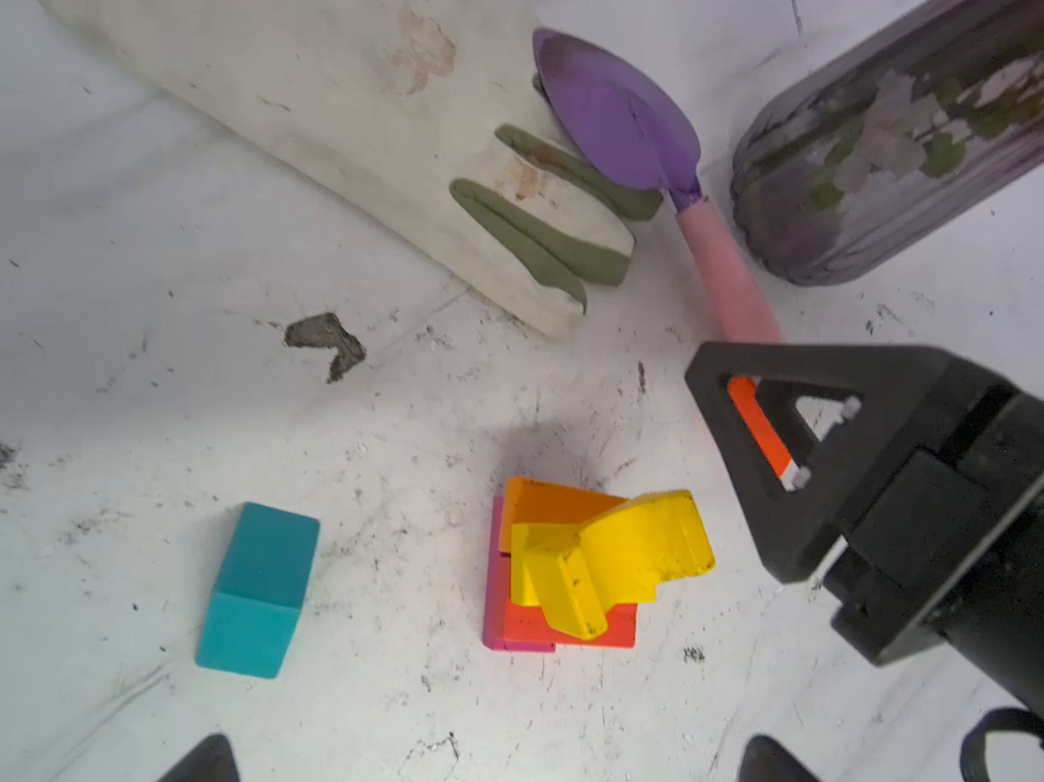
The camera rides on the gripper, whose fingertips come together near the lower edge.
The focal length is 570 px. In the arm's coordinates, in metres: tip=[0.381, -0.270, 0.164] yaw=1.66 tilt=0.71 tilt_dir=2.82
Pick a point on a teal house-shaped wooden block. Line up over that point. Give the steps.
Teal house-shaped wooden block: pixel (258, 590)
Where the gripper would land: (370, 648)
Error right in the picture ≈ -0.043 m
Error up in the picture ≈ 0.023 m
Picture right, in the arm's axes = (cos(yaw), sin(yaw)) = (cos(1.66), sin(1.66)) = (-0.089, 0.996)
Picture up, in the arm's axes = (-sin(yaw), cos(yaw)) = (-0.996, -0.089)
Move = error right × picture right + error up × picture up = -0.043 × (-0.089, 0.996) + 0.023 × (-0.996, -0.089) = (-0.019, -0.045) m
Goal = tip + move = (0.381, -0.270) + (-0.019, -0.045) = (0.362, -0.315) m
Distance to move = √((-0.019)² + (-0.045)²) = 0.049 m
Lined up before the move (within 0.02 m)? 0.049 ≥ 0.02, so no
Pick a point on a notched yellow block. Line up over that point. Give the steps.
Notched yellow block: pixel (610, 554)
Where the gripper would land: (370, 648)
Error right in the picture ≈ 0.072 m
Error up in the picture ≈ 0.035 m
Picture right, in the arm's axes = (cos(yaw), sin(yaw)) = (cos(1.66), sin(1.66)) = (-0.089, 0.996)
Picture up, in the arm's axes = (-sin(yaw), cos(yaw)) = (-0.996, -0.089)
Move = error right × picture right + error up × picture up = 0.072 × (-0.089, 0.996) + 0.035 × (-0.996, -0.089) = (-0.041, 0.069) m
Goal = tip + move = (0.381, -0.270) + (-0.041, 0.069) = (0.340, -0.201) m
Distance to move = √((-0.041)² + 0.069²) = 0.080 m
Lined up before the move (within 0.02 m)? 0.080 ≥ 0.02, so no
